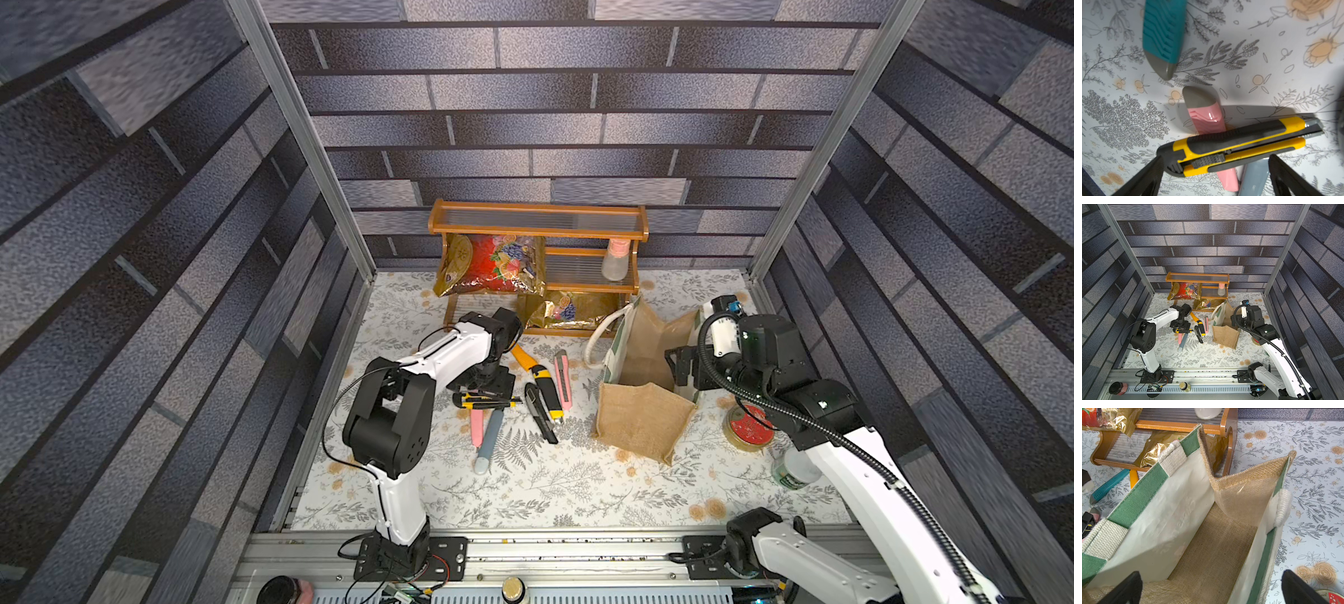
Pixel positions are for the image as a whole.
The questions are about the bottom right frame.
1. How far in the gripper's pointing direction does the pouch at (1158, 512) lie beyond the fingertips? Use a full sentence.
Measured along the approach axis, the fingertips are short of the pouch at (1158, 512) by 12.9 cm.
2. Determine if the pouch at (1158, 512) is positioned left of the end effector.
yes
